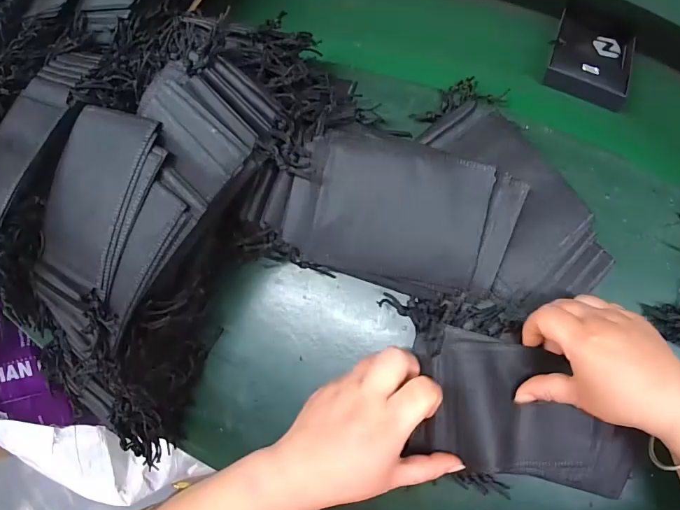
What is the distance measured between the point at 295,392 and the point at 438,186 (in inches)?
8.11

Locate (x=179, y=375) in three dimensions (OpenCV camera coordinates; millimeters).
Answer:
(-149, 101, 357)

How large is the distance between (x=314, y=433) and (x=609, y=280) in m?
0.267

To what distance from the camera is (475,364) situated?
0.291 m

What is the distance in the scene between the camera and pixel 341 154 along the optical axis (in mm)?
326

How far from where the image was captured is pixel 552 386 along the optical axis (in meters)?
0.265

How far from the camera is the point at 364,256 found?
1.076 ft

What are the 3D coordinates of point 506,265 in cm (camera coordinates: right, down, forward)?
(13.3, 0.7, 32.7)

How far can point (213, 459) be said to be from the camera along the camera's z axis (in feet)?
1.182

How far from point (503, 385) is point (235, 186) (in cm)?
25.0

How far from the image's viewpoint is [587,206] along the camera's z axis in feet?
1.052

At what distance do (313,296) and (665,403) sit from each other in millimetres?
284

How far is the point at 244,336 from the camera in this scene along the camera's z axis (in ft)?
1.226

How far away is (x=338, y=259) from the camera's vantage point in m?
0.329

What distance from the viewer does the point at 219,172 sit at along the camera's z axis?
306mm

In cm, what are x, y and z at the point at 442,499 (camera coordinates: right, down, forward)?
(7.6, 19.9, 30.1)

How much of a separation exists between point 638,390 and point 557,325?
7.1cm
